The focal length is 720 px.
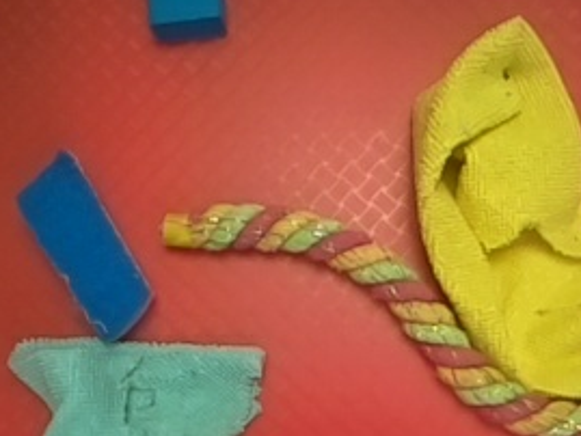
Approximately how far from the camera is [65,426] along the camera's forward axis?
0.255 meters

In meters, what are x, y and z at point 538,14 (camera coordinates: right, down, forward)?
(0.103, -0.087, 0.303)

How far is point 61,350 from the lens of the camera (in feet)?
0.862

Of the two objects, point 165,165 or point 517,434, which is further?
point 165,165

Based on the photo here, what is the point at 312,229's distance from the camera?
10.86 inches

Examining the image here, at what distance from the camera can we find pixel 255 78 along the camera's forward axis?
308 millimetres

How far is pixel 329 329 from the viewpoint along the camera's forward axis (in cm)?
27.9

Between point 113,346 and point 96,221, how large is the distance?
0.047 m

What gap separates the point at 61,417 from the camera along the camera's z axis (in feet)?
0.840

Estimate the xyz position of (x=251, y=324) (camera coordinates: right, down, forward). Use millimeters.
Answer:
(-16, 41, 283)

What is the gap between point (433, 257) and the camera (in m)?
0.261

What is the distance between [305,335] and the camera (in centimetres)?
27.9

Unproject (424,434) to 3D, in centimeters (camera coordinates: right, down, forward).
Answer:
(5.1, 8.3, 26.5)

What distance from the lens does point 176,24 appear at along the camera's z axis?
30.6 centimetres

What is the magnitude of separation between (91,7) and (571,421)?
0.849ft

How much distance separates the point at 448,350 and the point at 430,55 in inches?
4.86

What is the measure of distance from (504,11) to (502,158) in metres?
0.079

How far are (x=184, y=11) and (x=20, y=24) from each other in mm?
74

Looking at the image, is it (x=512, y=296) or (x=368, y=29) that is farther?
(x=368, y=29)

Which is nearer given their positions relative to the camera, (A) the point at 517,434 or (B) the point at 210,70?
(A) the point at 517,434

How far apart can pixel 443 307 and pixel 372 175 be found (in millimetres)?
62
